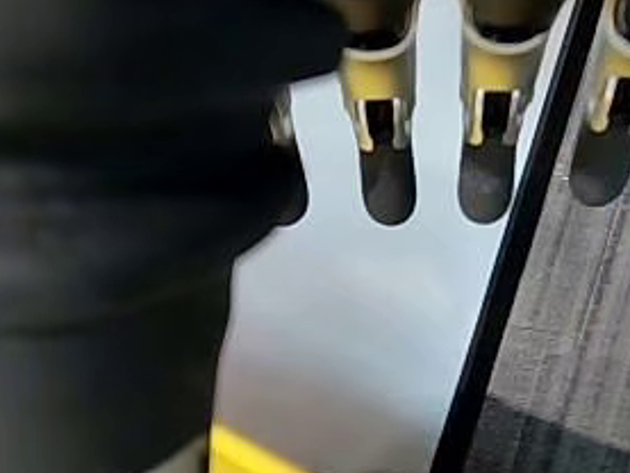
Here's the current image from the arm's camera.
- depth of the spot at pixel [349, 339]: 562 mm
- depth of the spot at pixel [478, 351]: 698 mm
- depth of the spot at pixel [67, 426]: 57 mm
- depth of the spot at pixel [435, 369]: 654 mm
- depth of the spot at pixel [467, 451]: 664 mm
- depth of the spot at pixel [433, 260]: 644 mm
